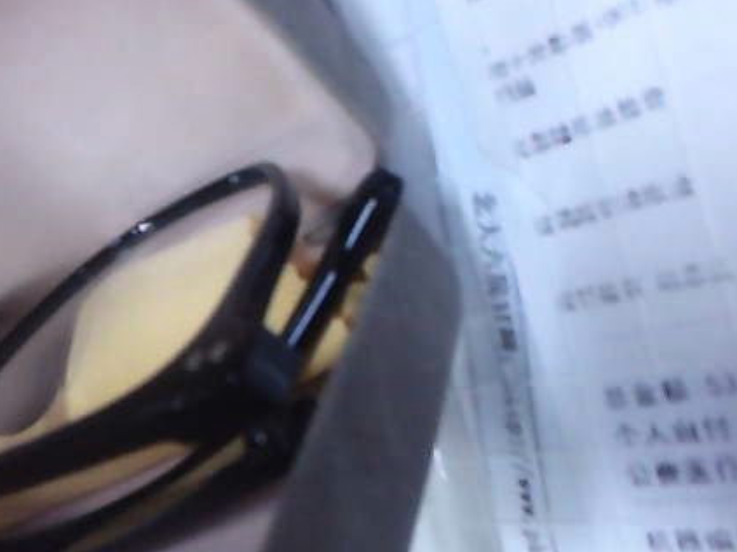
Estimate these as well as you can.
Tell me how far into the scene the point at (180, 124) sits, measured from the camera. Somewhere near 4.8 inches.
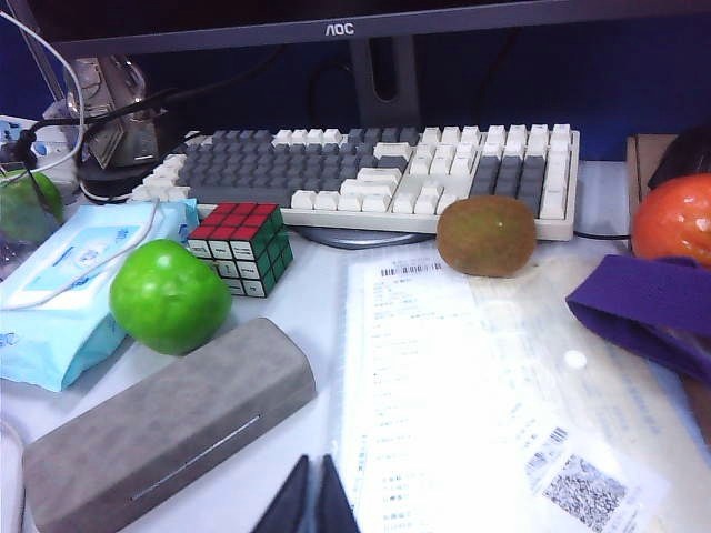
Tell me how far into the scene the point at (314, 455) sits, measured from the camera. Somewhere near 11.3 inches.
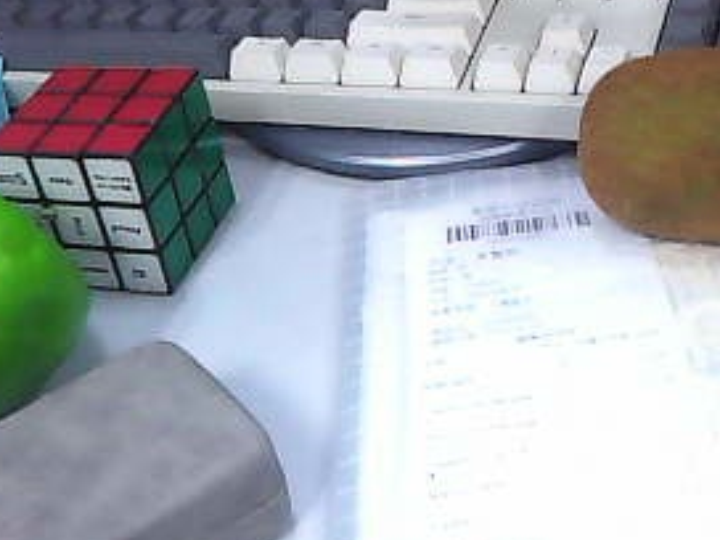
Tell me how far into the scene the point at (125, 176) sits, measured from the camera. Somewhere near 15.4 inches.
